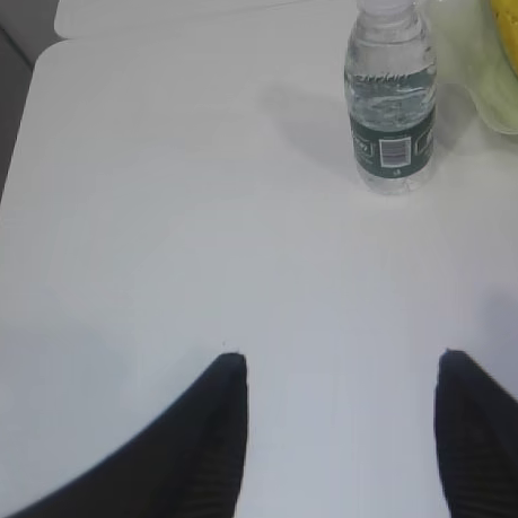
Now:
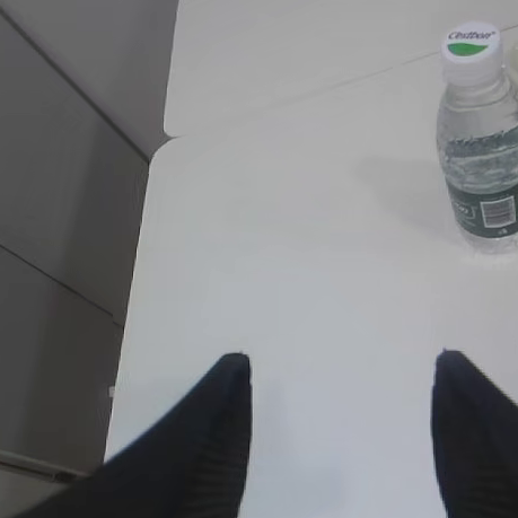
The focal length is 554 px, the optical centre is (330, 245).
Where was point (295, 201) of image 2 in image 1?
[196, 123]
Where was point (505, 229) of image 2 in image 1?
[399, 170]
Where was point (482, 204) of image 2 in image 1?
[381, 142]
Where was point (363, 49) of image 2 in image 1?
out of view
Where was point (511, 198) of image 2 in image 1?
[408, 139]
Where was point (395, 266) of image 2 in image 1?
[293, 199]
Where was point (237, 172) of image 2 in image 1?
[135, 85]
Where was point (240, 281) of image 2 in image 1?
[130, 200]
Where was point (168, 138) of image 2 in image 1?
[59, 39]
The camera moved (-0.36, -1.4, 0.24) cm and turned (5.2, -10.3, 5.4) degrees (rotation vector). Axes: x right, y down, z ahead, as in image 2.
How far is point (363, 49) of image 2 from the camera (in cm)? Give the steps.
Match in image 1: out of view, so can't triangulate
Estimated depth ≈ 58.4 cm
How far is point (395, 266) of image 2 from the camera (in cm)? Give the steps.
Match in image 1: (293, 199)
Lens distortion: small
Without the rotation = (293, 199) rotated by (-5.2, 10.3, -5.4) degrees = (391, 248)
Disparity in y = 248 - 266 = -18 px
Pixels from centre = 248 - 245 = 3 px
Depth = (focal length · move down - pixels from centre · move ahead) / disparity = (554 · (-1.4) - 3 · 0.24) / (-18) = (-775.6 - 0.72) / (-18) = -776.32 / (-18) = 43.1 cm
